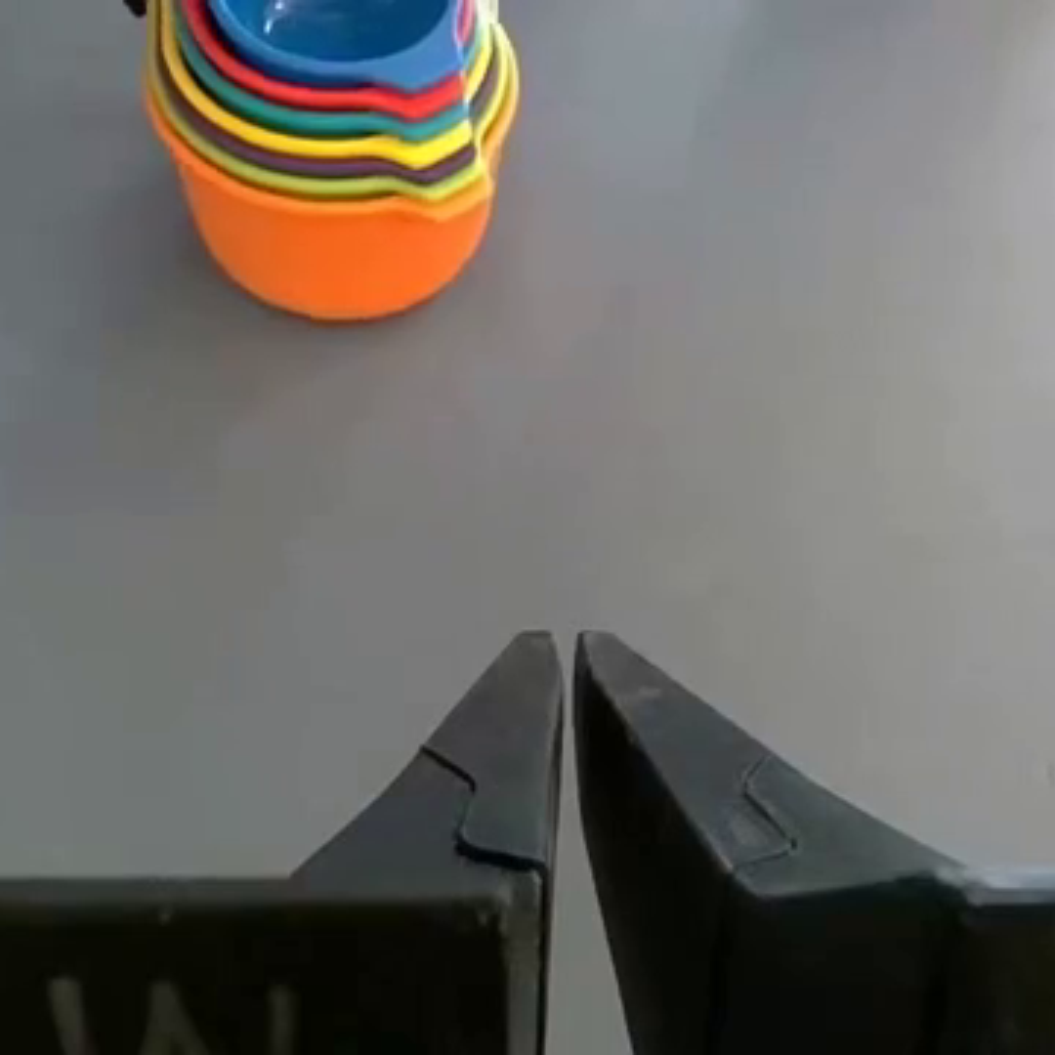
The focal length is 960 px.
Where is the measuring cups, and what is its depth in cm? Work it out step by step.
Position in the image: (329, 147)
Endpoints: (171, 161), (499, 161)
Size in pixels = 499 - 171 = 328 px
Actual size ≈ 7.3 cm
Distance from the camera = focal length × actual size / size in pixels = 960 × 7.3 / 328 = 21.4 cm
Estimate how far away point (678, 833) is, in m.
0.069
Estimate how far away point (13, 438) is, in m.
0.231
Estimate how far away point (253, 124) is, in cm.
20.0
